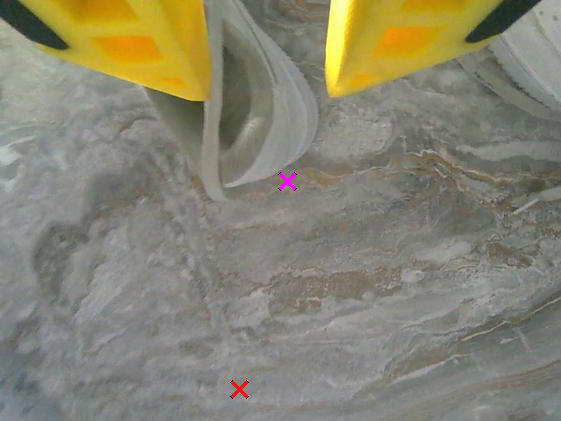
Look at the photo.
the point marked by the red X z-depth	0.358 meters
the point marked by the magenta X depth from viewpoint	0.275 meters
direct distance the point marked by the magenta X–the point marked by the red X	0.232 meters
